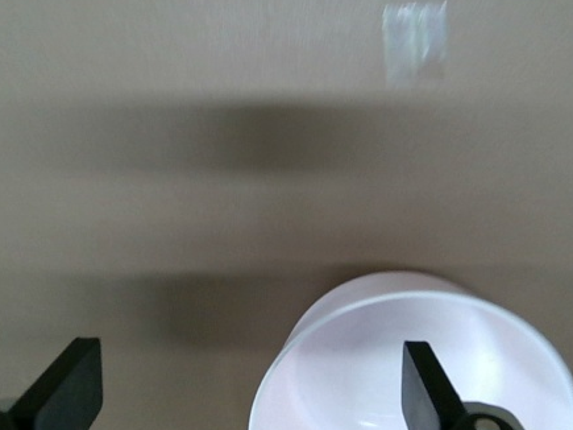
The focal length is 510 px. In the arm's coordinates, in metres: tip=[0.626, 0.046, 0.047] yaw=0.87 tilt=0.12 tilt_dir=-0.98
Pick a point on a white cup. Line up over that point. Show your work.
White cup: at (327, 405)
Going straight down, the gripper lands at: (266, 274)
Offset right in the picture ≈ 0.025 m
Offset up in the picture ≈ -0.060 m
Picture right, in the arm's axes = (cos(yaw), sin(yaw)) = (cos(0.87), sin(0.87)) = (0.645, 0.764)
Picture up, in the arm's axes = (-sin(yaw), cos(yaw)) = (-0.764, 0.645)
Move = offset right × picture right + offset up × picture up = 0.025 × (0.645, 0.764) + (-0.060) × (-0.764, 0.645) = (0.062, -0.020) m
Target = tip + move = (0.626, 0.046) + (0.062, -0.020) = (0.688, 0.026) m
Distance to move = √(0.062² + (-0.020)²) = 0.065 m
Already lined up (within 0.02 m)? 0.065 ≥ 0.02, so no
